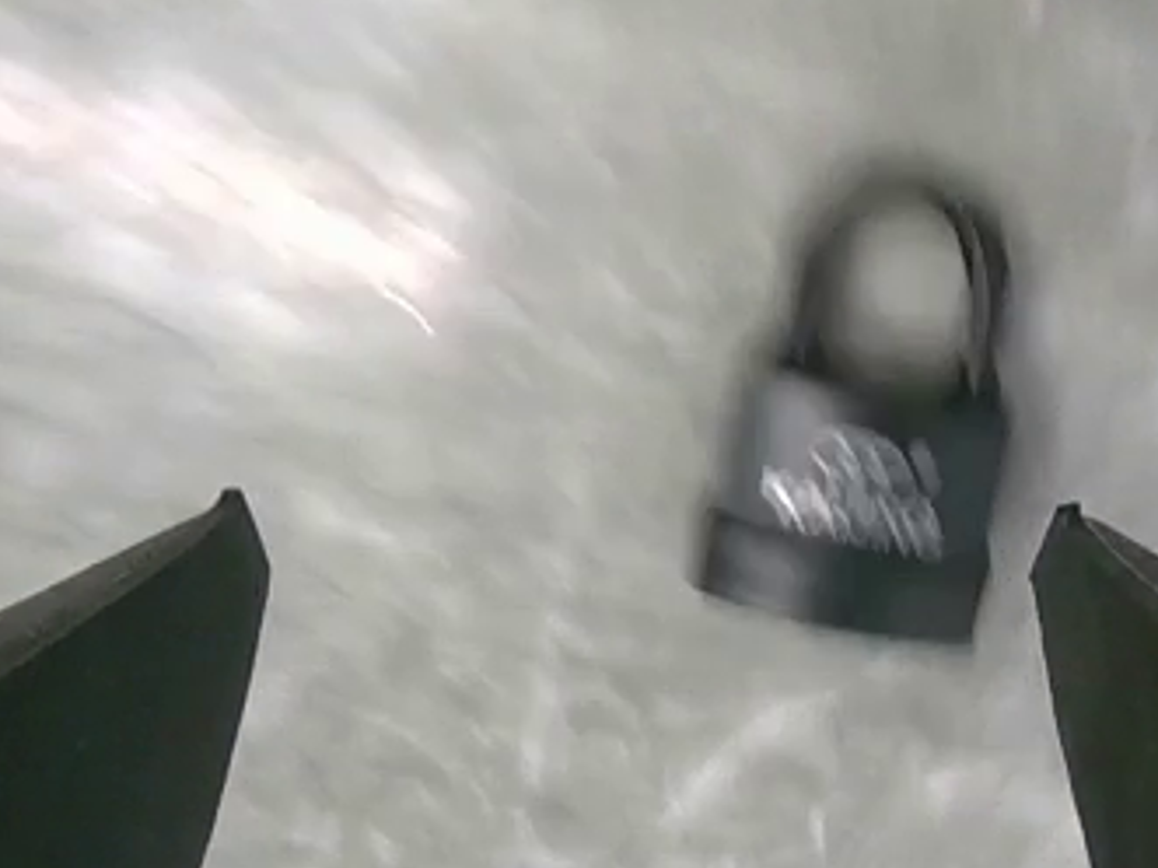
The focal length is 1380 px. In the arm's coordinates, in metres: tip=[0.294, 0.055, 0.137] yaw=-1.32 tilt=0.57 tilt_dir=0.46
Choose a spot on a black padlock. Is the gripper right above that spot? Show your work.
Black padlock: at (855, 495)
Spot straight below the gripper: (757, 263)
Gap right in the picture ≈ 0.021 m
Gap up in the picture ≈ -0.037 m
Picture right, in the arm's axes = (cos(yaw), sin(yaw)) = (cos(-1.32), sin(-1.32)) = (0.248, -0.969)
Picture up, in the arm's axes = (-sin(yaw), cos(yaw)) = (0.969, 0.248)
Move = gap right × picture right + gap up × picture up = 0.021 × (0.248, -0.969) + (-0.037) × (0.969, 0.248) = (-0.031, -0.030) m
New position = tip + move = (0.294, 0.055) + (-0.031, -0.030) = (0.263, 0.025) m
Length of the move = √((-0.031)² + (-0.030)²) = 0.043 m
Lined up (within 0.02 m)? 0.043 ≥ 0.02, so no
